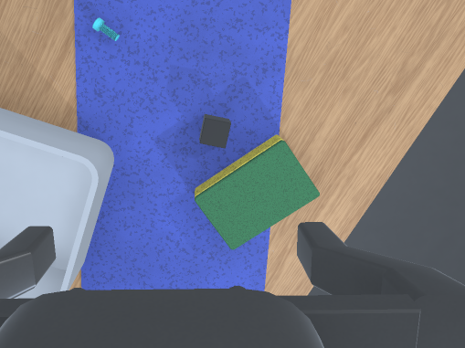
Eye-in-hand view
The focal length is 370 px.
forward gap from the gripper tips along the approach axis to the bolt (mm) ... 259
range to the sponge located at column 255, row 192 from gripper tips (mm) ... 257
gripper-frame vertical shift to the bolt (mm; positive means up) ... +93
alignment offset from the tool axis to pixel column 256, row 5 (mm; count left and up as positive) ... -65, +116
